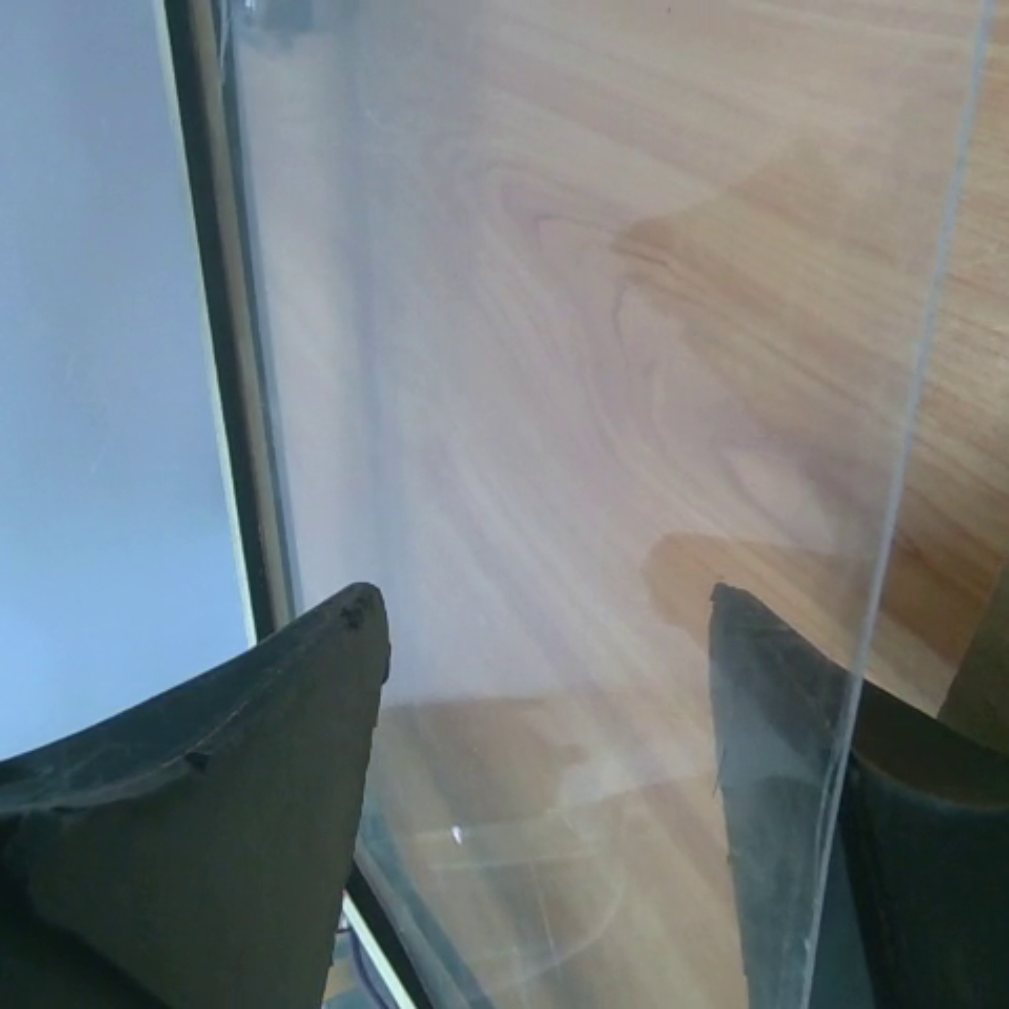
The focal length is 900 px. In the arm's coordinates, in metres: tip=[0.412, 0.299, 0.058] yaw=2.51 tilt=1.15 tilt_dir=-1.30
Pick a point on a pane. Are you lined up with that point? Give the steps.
Pane: pixel (600, 200)
Going straight down, the gripper lands at: (741, 563)
Gap right in the picture ~ -0.049 m
Gap up in the picture ~ 0.067 m
Picture right, in the arm's axes = (cos(yaw), sin(yaw)) = (cos(2.51), sin(2.51)) = (-0.807, 0.590)
Picture up, in the arm's axes = (-sin(yaw), cos(yaw)) = (-0.590, -0.807)
Move = gap right * picture right + gap up * picture up = -0.049 * (-0.807, 0.590) + 0.067 * (-0.590, -0.807) = (0.000, -0.083) m
Goal = tip + move = (0.412, 0.299) + (0.000, -0.083) = (0.412, 0.216) m
Distance to move = sqrt(0.000**2 + (-0.083)**2) = 0.083 m
Lined up (within 0.02 m)? 0.083 >= 0.02, so no
